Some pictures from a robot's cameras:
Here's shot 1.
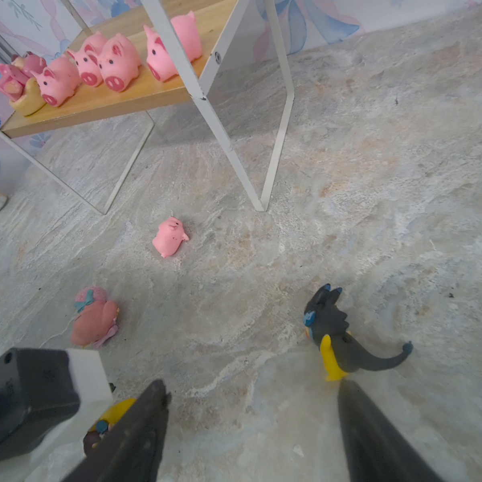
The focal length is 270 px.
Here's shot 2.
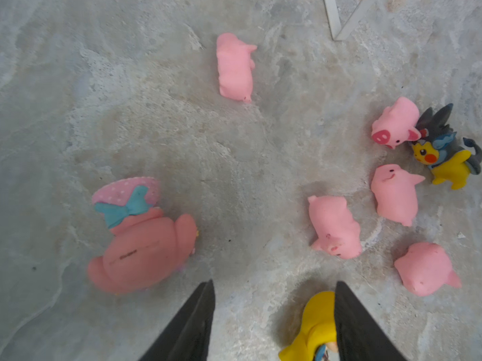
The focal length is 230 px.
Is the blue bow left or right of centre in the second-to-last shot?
left
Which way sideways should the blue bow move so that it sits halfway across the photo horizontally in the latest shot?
right
